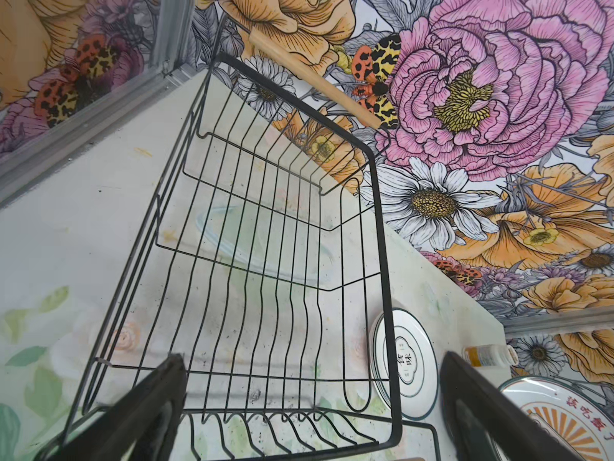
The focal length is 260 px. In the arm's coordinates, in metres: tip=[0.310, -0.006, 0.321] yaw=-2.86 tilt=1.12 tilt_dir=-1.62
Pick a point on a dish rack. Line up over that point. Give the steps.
Dish rack: at (253, 287)
Where the gripper would land: (170, 388)
Offset right in the picture ≈ 0.087 m
Offset up in the picture ≈ 0.132 m
Picture right, in the arm's axes = (cos(yaw), sin(yaw)) = (cos(-2.86), sin(-2.86)) = (-0.961, -0.278)
Picture up, in the arm's axes = (-sin(yaw), cos(yaw)) = (0.278, -0.961)
Move = offset right * picture right + offset up * picture up = 0.087 * (-0.961, -0.278) + 0.132 * (0.278, -0.961) = (-0.047, -0.151) m
Target = tip + move = (0.310, -0.006) + (-0.047, -0.151) = (0.263, -0.157) m
Length of the move = sqrt((-0.047)^2 + (-0.151)^2) = 0.158 m
Lined up before the move (within 0.02 m)? 0.158 >= 0.02, so no
